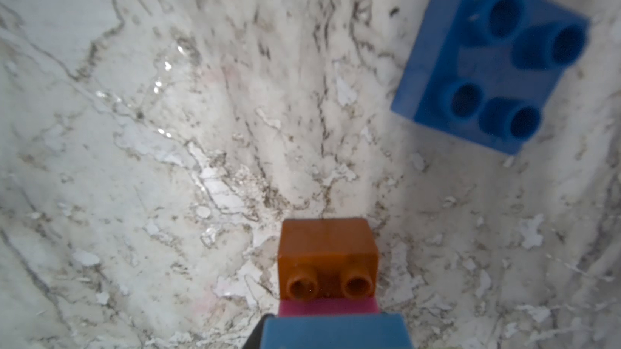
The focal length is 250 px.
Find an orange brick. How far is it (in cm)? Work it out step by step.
Location: (328, 249)
Endpoints: (277, 260), (378, 258)
Size in pixels = sqrt((378 - 277)^2 + (260 - 258)^2) = 101 px
True size ≈ 3.1 cm
Distance from the camera = focal length * true size / size in pixels = 250 * 3.1 / 101 = 7.7 cm
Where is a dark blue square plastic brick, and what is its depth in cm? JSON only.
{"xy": [499, 41], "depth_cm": 5.5}
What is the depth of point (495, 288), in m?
0.112
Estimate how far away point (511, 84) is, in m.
0.064
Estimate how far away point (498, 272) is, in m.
0.108
